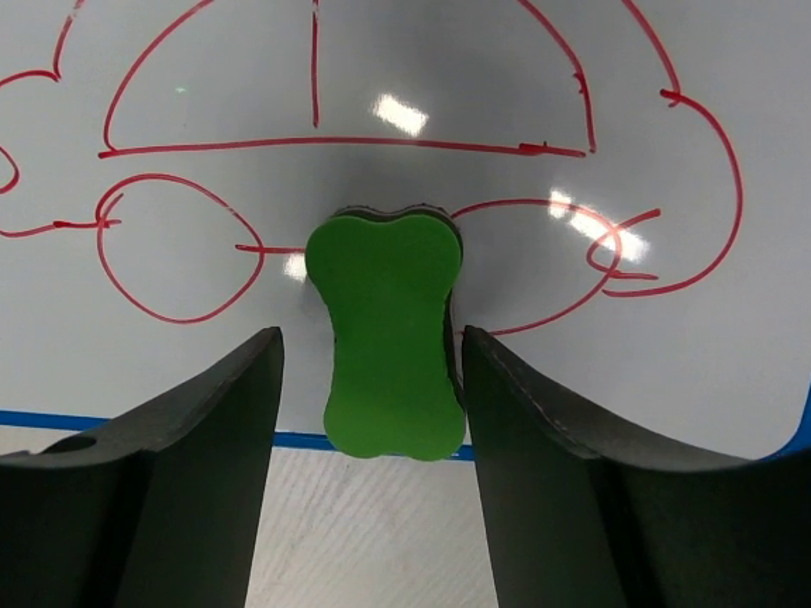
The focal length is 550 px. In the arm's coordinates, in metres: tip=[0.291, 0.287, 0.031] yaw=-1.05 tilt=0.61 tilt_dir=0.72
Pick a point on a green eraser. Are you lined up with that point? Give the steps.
Green eraser: at (383, 270)
Where the gripper would land if lowered vertically: (373, 333)
Gap right in the picture ≈ 0.004 m
Gap up in the picture ≈ 0.019 m
Picture right, in the arm's axes = (cos(yaw), sin(yaw)) = (cos(-1.05), sin(-1.05)) = (0.498, -0.867)
Picture up, in the arm's axes = (-sin(yaw), cos(yaw)) = (0.867, 0.498)
Move = gap right × picture right + gap up × picture up = 0.004 × (0.498, -0.867) + 0.019 × (0.867, 0.498) = (0.018, 0.006) m
Target = tip + move = (0.291, 0.287) + (0.018, 0.006) = (0.309, 0.293) m
Length of the move = √(0.018² + 0.006²) = 0.019 m
Lined up (within 0.02 m)? 0.019 < 0.02, so yes
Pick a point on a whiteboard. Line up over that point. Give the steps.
Whiteboard: at (155, 107)
Where the gripper would land if lowered vertically: (373, 333)
Gap right in the picture ≈ -0.064 m
Gap up in the picture ≈ 0.062 m
Picture right, in the arm's axes = (cos(yaw), sin(yaw)) = (cos(-1.05), sin(-1.05)) = (0.498, -0.867)
Picture up, in the arm's axes = (-sin(yaw), cos(yaw)) = (0.867, 0.498)
Move = gap right × picture right + gap up × picture up = -0.064 × (0.498, -0.867) + 0.062 × (0.867, 0.498) = (0.022, 0.086) m
Target = tip + move = (0.291, 0.287) + (0.022, 0.086) = (0.313, 0.373) m
Length of the move = √(0.022² + 0.086²) = 0.089 m
Lined up before the move (within 0.02 m)? 0.089 ≥ 0.02, so no
